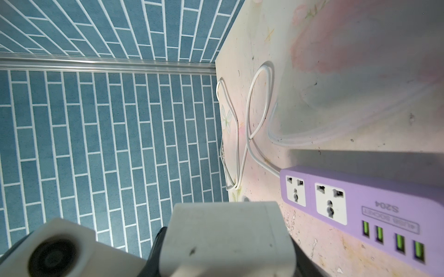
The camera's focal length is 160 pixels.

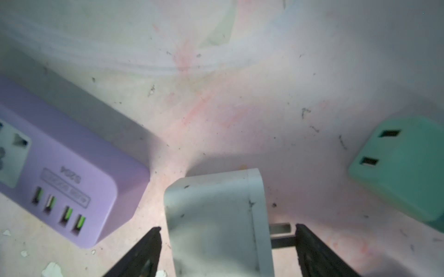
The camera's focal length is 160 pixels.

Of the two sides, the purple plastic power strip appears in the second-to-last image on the right.
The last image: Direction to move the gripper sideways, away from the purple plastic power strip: right.
